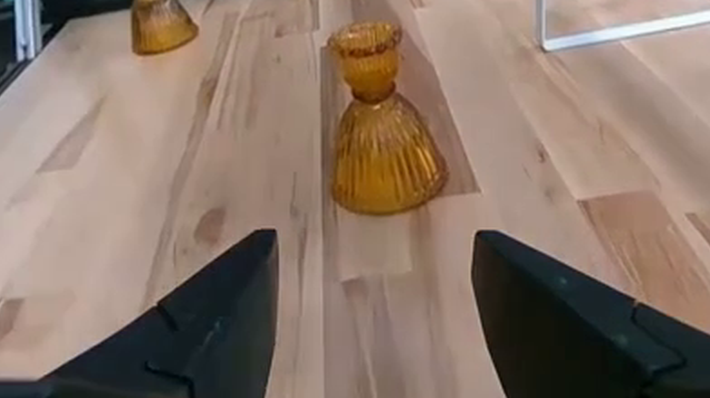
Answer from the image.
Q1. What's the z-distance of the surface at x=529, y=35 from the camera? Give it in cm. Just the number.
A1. 46.6

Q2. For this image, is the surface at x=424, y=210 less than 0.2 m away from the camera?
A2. No.

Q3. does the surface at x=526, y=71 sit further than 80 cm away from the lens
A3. No.

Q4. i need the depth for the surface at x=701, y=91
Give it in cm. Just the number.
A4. 36.8

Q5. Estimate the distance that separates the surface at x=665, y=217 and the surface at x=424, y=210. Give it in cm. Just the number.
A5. 11.7

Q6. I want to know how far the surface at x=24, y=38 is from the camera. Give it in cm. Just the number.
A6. 64.3

